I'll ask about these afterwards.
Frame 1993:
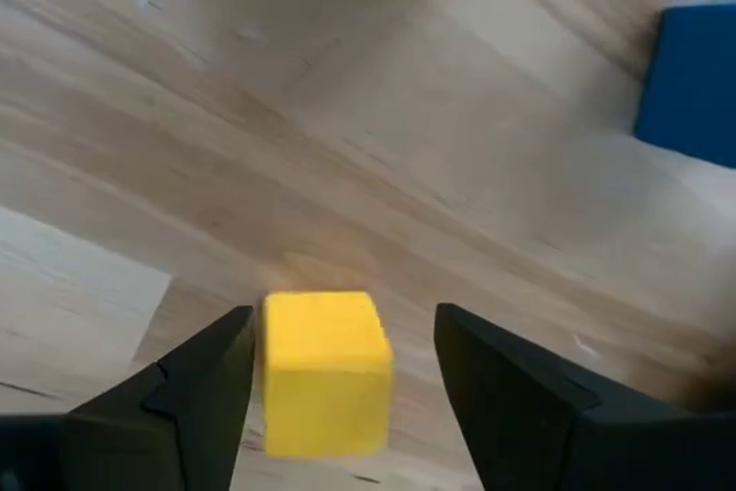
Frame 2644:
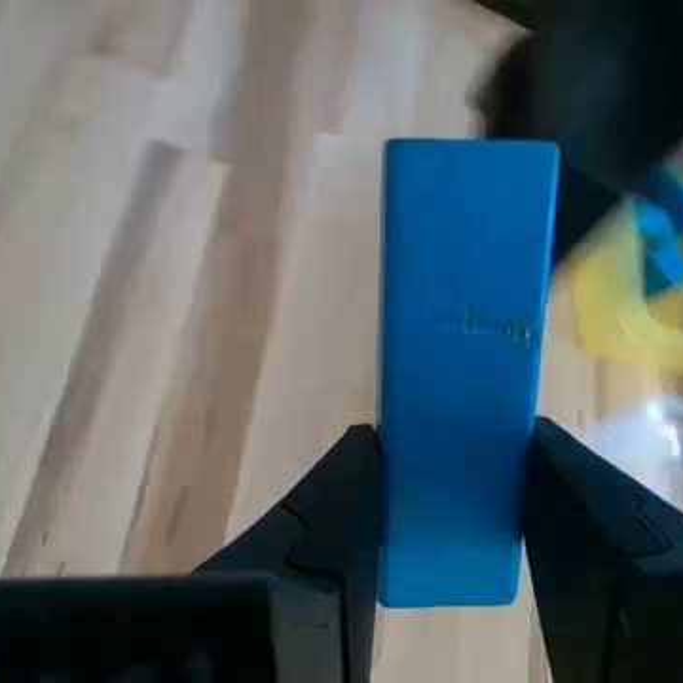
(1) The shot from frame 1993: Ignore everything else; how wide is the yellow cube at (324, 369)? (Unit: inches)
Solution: 1.1 inches
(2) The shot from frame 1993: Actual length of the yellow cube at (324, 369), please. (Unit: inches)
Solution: Approximately 1.7 inches.
